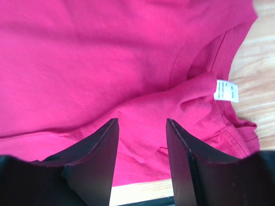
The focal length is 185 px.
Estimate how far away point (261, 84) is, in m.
0.231
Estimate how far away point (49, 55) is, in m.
0.219
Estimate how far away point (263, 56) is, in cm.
22.0
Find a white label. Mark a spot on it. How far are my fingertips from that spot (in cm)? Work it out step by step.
Where the fingertips would meet: at (141, 123), depth ≈ 14.9 cm
White label: at (226, 91), depth ≈ 21.8 cm
Forward = object depth − fingertip depth = 21.8 − 14.9 = 6.9 cm
Right of the fingertips ≈ 10.0 cm
Down from the fingertips ≈ -3.0 cm
Distance = √(forward² + right² + down²) = √(6.9² + 10.0² + (-3.0)²) = 12.5 cm
